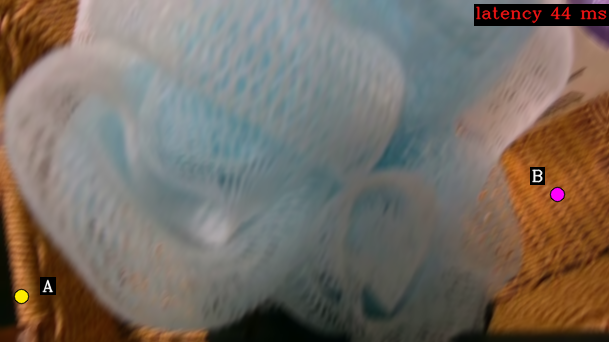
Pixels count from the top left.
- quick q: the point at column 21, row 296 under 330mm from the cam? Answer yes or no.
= Yes.
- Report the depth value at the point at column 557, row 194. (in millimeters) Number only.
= 227
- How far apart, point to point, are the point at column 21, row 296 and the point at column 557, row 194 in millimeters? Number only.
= 337
